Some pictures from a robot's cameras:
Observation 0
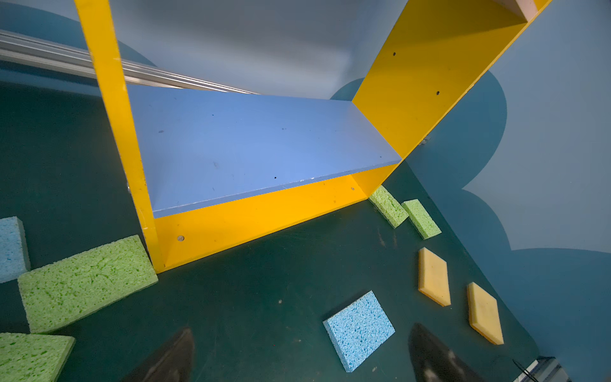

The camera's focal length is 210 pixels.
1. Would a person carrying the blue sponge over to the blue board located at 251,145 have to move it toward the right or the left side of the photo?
Left
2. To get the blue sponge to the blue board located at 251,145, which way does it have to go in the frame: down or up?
Up
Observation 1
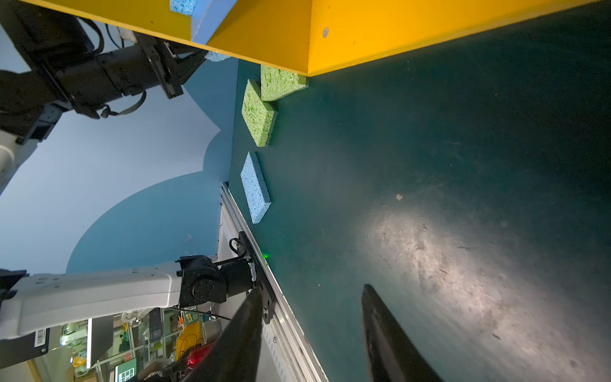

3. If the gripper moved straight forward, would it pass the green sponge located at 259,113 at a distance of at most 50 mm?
No
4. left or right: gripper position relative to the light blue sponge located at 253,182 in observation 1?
Right
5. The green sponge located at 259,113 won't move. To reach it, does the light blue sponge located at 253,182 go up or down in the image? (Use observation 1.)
Up
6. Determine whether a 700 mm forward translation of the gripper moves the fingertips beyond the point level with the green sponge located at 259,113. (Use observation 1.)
Yes
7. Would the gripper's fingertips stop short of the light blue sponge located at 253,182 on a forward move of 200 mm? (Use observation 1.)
Yes
